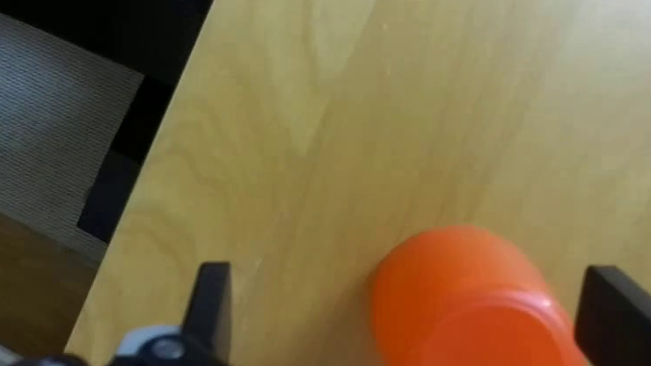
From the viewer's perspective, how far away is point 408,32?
28.7 centimetres

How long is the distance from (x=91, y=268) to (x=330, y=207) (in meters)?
0.934

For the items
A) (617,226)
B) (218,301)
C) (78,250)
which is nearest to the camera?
(218,301)

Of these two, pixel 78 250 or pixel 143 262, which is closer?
pixel 143 262

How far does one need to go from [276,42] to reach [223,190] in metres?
0.070

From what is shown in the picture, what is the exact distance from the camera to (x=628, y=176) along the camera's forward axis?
0.284m

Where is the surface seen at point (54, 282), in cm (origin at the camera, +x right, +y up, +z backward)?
(-48.5, -17.9, -112.0)

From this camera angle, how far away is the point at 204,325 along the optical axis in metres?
0.123

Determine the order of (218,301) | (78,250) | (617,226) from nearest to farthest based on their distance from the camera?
(218,301), (617,226), (78,250)

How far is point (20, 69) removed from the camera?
110.0 centimetres

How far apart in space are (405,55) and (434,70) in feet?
0.046

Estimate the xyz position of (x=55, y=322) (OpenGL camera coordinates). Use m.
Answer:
(-0.487, -0.252, -1.124)

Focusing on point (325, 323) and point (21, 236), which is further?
point (21, 236)

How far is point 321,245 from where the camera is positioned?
0.959ft

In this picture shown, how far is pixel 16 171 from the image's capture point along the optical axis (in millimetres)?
1111

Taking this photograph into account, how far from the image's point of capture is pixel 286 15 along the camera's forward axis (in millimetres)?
289

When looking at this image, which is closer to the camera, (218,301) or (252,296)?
(218,301)

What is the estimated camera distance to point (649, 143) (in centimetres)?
28.3

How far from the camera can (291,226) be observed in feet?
0.960

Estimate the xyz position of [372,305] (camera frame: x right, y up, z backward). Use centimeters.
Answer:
(2.0, -5.4, -28.2)

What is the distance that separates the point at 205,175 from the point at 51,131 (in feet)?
3.006

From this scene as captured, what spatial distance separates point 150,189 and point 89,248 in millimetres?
890
